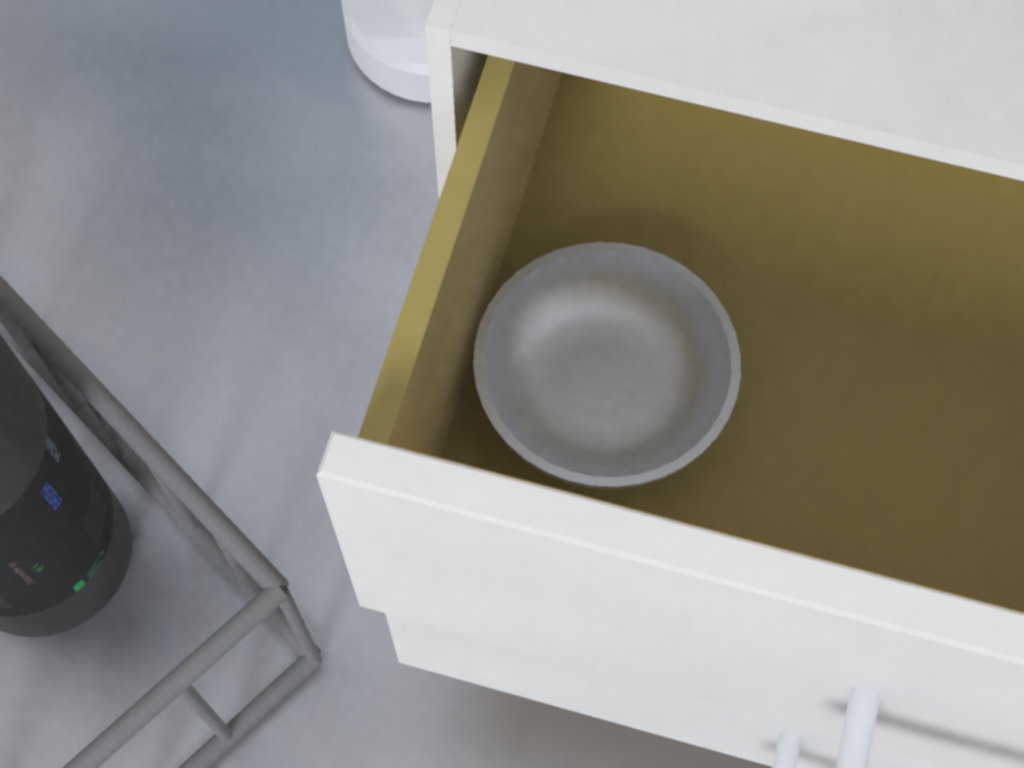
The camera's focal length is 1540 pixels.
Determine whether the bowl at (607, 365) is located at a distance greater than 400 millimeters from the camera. Yes.
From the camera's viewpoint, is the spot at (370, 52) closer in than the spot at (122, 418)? No.
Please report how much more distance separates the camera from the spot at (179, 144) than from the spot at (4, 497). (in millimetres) 257 millimeters.
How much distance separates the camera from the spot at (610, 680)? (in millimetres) 535 millimeters.
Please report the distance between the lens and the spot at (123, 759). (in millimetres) 730 millimeters.
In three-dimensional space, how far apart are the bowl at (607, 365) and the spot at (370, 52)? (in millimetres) 401 millimeters.
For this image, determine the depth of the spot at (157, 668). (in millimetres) 747 millimeters.
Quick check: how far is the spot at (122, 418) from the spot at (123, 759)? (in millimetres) 180 millimeters.
